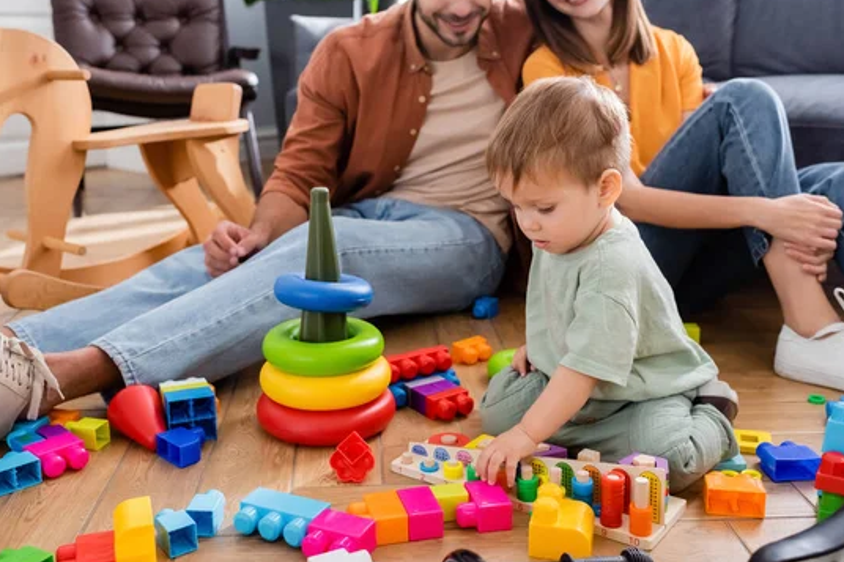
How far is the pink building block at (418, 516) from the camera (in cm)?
104.9
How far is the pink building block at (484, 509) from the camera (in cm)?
106.4
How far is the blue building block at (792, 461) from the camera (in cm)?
117.0
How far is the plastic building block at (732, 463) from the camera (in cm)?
119.3
